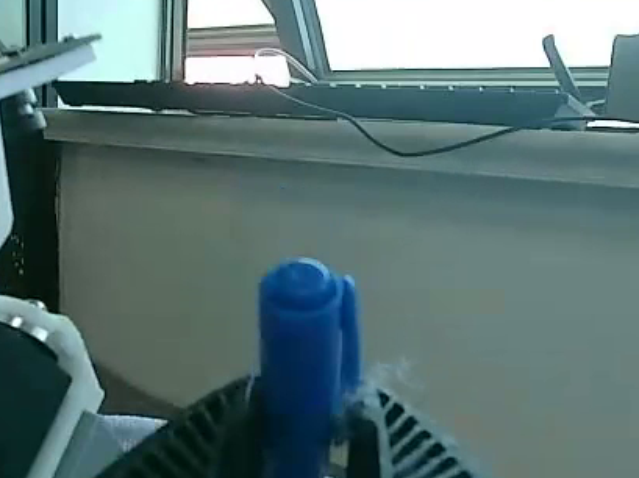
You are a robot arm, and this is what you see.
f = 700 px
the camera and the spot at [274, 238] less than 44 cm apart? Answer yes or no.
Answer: No
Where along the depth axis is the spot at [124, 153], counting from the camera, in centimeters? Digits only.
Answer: 65.4
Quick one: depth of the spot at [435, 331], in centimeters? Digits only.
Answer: 49.8
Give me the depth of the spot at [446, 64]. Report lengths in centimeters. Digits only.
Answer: 87.8
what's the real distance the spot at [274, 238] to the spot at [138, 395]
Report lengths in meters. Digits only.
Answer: 0.227
